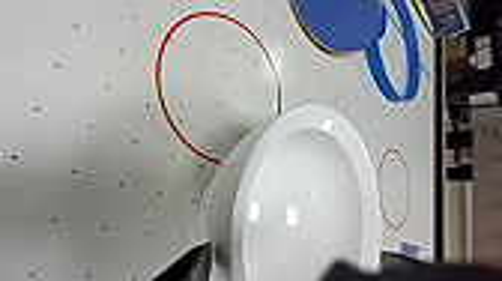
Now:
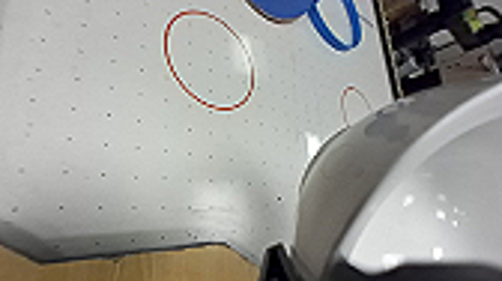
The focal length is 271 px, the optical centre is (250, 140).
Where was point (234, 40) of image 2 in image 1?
[266, 64]
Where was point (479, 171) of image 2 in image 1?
out of view
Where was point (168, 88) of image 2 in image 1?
[146, 122]
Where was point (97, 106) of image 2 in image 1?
out of view
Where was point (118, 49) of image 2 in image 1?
[73, 46]
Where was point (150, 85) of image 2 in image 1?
[116, 113]
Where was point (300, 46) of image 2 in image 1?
[347, 87]
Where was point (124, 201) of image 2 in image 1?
out of view
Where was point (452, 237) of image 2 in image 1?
out of view
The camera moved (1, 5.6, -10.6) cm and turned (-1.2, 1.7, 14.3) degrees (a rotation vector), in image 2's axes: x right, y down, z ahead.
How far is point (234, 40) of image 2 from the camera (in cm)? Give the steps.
Match in image 1: (266, 64)
Lens distortion: small
Without the rotation = (266, 64) rotated by (1.2, -1.7, -14.3) degrees = (238, 57)
Disparity in y = 57 - 40 = 17 px
Pixels from centre = 57 - 140 = -83 px
Depth = (focal length * move down - pixels from centre * move ahead) / disparity = (271 * 5.6 - (-83) * (-10.6)) / 17 = (1517.6 - 879.8) / 17 = 637.8 / 17 = 37.5 cm
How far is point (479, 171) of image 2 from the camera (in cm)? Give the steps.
Match in image 1: out of view, so can't triangulate
Depth: about 15.5 cm
